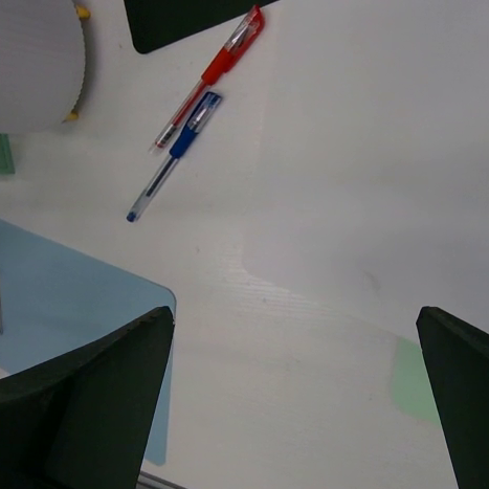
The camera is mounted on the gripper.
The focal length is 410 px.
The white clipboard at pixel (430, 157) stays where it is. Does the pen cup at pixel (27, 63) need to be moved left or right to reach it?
Right.
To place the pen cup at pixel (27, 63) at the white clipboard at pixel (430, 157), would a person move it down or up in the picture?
Down.
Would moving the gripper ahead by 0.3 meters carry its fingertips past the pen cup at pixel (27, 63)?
Yes.
